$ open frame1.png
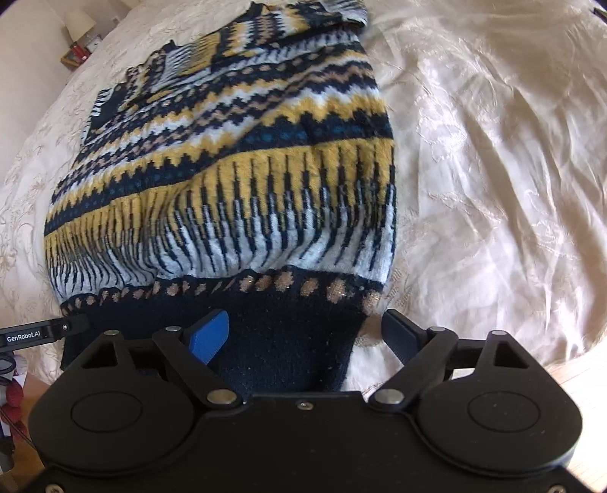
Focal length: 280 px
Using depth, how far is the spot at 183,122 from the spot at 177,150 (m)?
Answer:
0.06 metres.
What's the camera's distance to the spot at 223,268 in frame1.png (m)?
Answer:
0.19 metres.
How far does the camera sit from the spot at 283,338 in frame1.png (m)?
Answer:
0.15 metres.
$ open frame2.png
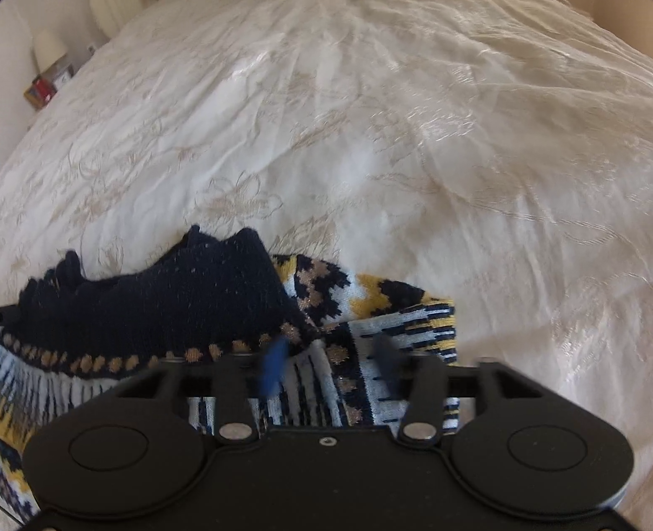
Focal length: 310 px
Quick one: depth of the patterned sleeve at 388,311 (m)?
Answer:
0.16 metres.
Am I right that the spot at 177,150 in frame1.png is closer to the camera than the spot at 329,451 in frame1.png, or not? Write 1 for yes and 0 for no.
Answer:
0
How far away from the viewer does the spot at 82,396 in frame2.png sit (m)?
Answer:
0.15 metres.
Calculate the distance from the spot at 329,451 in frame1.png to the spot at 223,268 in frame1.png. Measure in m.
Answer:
0.16 metres.
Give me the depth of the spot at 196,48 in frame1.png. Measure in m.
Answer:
0.28 metres.
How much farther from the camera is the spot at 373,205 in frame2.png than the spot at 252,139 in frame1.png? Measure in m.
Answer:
0.03 metres.
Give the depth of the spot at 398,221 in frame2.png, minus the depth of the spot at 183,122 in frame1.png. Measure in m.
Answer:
-0.04 metres.
